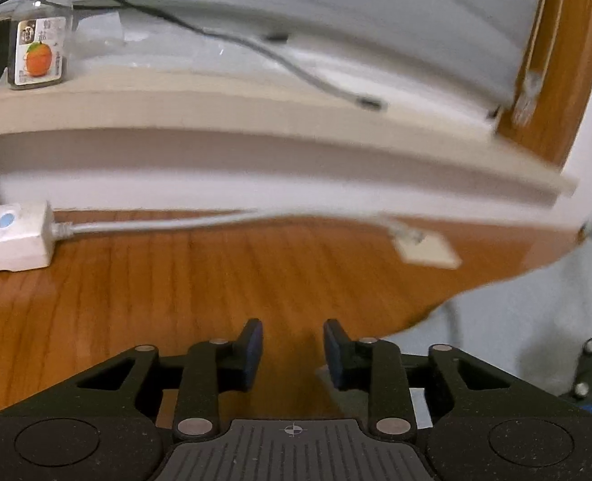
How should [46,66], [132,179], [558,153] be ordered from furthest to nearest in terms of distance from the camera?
[558,153] > [132,179] > [46,66]

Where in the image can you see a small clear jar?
(41,33)

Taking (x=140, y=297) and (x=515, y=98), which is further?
(x=515, y=98)

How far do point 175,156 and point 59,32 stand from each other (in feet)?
0.465

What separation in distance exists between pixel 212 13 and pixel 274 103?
0.140 m

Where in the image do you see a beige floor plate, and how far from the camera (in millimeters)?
(424, 250), 291 millimeters

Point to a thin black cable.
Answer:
[241, 42]

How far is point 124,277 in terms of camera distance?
20.1 cm

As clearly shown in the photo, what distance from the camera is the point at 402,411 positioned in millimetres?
64

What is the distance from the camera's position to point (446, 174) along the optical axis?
0.366 meters

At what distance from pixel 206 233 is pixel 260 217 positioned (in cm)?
4.8

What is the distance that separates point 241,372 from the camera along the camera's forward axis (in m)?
0.100

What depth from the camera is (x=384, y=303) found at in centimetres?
22.6

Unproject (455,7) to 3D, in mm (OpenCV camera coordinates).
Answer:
(197, -287, 309)

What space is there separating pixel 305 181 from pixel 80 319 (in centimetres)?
22.3

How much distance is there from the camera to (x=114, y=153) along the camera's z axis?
0.236 m

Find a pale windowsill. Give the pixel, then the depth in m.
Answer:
(241, 112), 0.214 m

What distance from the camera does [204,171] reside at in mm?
275

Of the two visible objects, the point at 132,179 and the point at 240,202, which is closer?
the point at 132,179

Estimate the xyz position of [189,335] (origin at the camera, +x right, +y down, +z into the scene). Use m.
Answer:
(-0.059, 0.053, 0.177)

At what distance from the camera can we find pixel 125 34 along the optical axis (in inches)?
8.82
